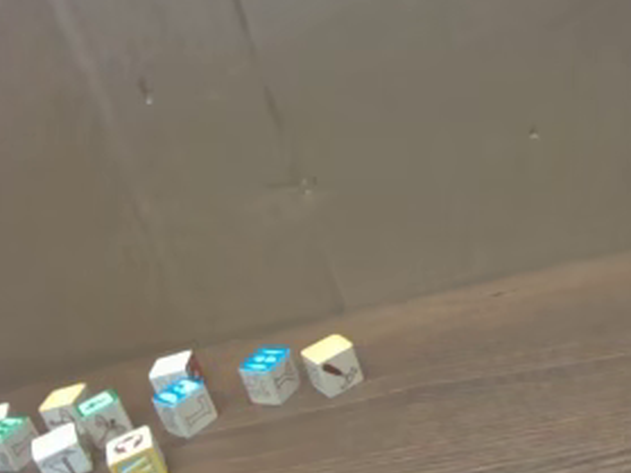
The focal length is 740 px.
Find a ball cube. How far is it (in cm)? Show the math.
Location: (268, 370)
Edge pixels: (260, 349), (280, 403)
Size in pixels = √((280 − 260)² + (403 − 349)²) = 58 px
Physical size ≈ 4.2 cm
Distance = focal length × physical size / size in pixels = 740 × 4.2 / 58 = 53.6 cm
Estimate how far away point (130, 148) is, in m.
0.615
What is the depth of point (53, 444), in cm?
51.4
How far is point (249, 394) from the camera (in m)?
0.565
